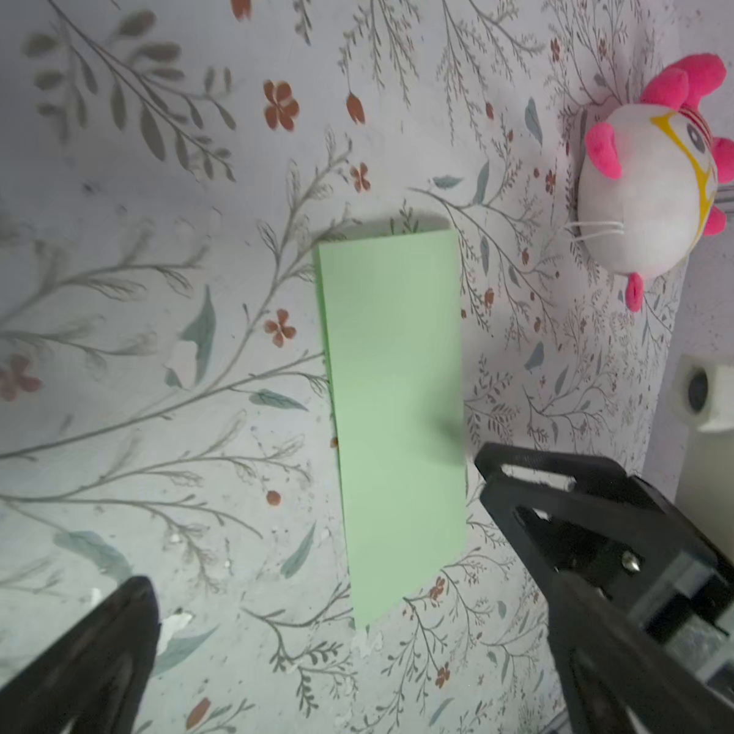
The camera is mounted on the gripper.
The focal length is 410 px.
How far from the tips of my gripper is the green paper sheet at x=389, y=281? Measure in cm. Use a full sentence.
Measured from the fingertips, the green paper sheet at x=389, y=281 is 14.5 centimeters away.

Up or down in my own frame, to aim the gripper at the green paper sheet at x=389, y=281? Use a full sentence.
In the gripper frame, the vertical direction toward the green paper sheet at x=389, y=281 is up.

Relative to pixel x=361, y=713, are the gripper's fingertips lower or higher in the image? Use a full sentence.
In the image, the gripper's fingertips appear higher than pixel x=361, y=713.

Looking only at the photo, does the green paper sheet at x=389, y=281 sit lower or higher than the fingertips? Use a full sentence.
The green paper sheet at x=389, y=281 is higher in the photo.

